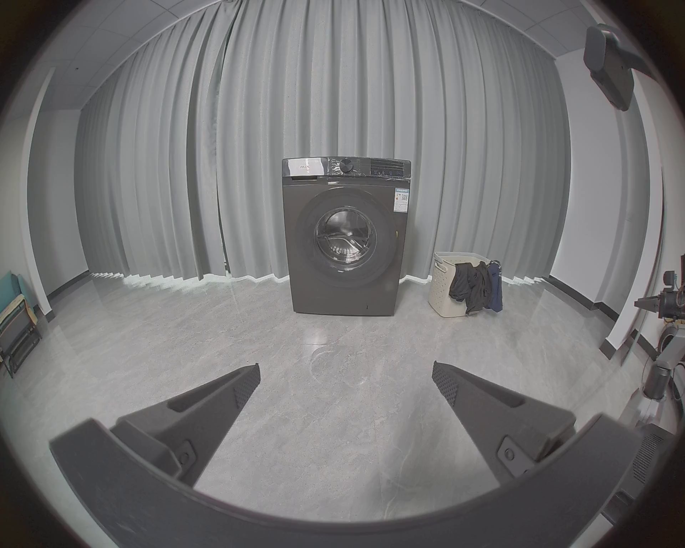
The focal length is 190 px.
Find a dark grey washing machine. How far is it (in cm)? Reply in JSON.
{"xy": [343, 206], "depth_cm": 81.1}
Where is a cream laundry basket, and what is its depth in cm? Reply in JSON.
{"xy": [441, 301], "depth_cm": 102.9}
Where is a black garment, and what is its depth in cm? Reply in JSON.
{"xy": [472, 284], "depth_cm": 87.5}
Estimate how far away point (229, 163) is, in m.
1.14
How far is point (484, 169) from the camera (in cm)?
114.4
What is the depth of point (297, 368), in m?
0.72
